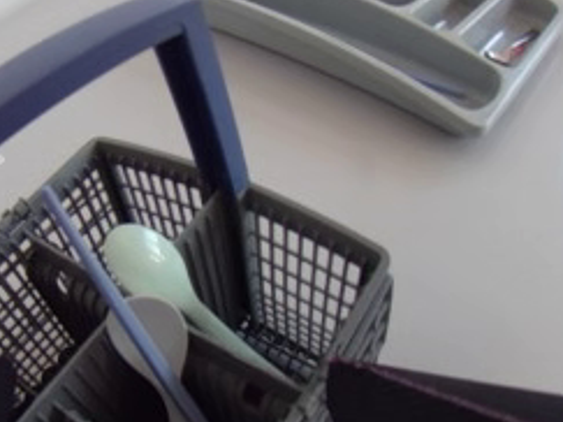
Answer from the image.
Looking at this photo, what's the depth of pixel column 427, row 91? Answer in centimetres.
I'd say 38.3 cm.
Is the camera more than 20 cm away from the thin blue utensil at pixel column 121, row 311? (yes/no)
No.
Which has the larger depth value, pixel column 471, row 249 or pixel column 306, row 140?
I'd go with pixel column 306, row 140.
Of the two, the pale green spoon at pixel column 156, row 270 and pixel column 476, row 35, which is closest to the camera?
That would be the pale green spoon at pixel column 156, row 270.
I want the one farther from the camera, pixel column 181, row 404 or pixel column 473, row 63.
Pixel column 473, row 63.
Is pixel column 510, row 149 less than 50 cm out from the lens? (yes/no)
Yes.
Could you work out the distance between the thin blue utensil at pixel column 121, row 311 and the pale green spoon at pixel column 156, row 270? Answer in centimetres.
About 2.7 cm.
